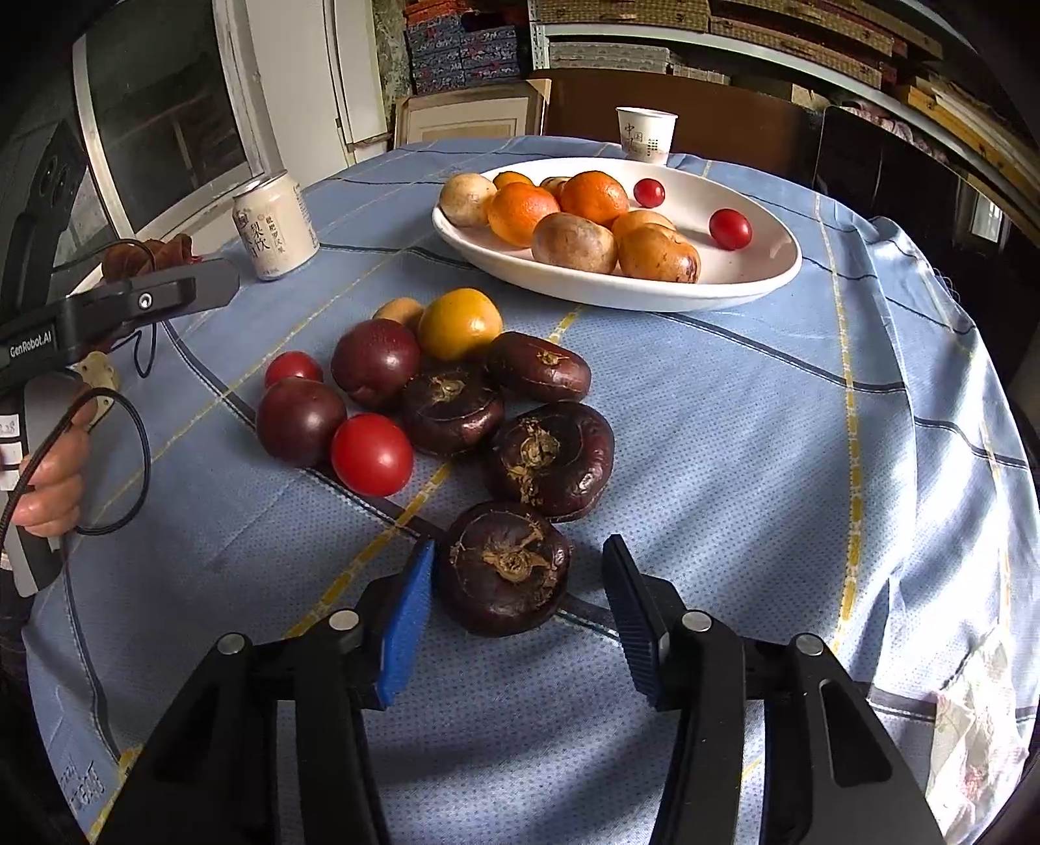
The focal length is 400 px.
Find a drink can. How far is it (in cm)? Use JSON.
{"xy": [272, 221], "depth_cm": 23.9}
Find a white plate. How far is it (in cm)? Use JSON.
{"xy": [514, 268], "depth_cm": 17.9}
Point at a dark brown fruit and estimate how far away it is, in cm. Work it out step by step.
Location: (500, 573)
Edge pixels: (437, 560), (565, 579)
Size in pixels = √((565 - 437)² + (579 - 560)²) = 129 px
True size ≈ 3.6 cm
Depth = focal length · true size / size in pixels = 400 · 3.6 / 129 = 11.2 cm
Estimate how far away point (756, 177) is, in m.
0.377
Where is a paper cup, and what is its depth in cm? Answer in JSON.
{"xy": [648, 130], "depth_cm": 33.3}
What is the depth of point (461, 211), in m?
0.230
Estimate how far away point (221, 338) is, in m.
0.235
